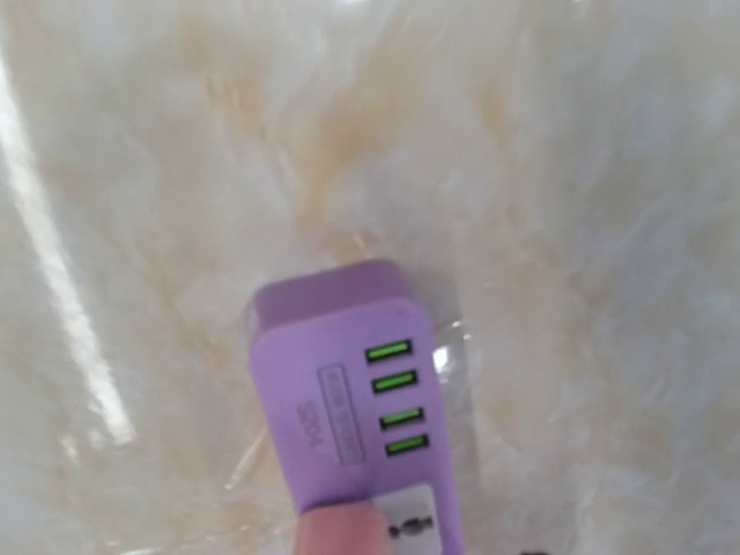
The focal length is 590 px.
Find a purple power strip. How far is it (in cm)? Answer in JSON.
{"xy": [319, 320], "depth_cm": 14.6}
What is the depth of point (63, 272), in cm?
15.9
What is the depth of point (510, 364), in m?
0.198
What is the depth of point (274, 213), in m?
0.165
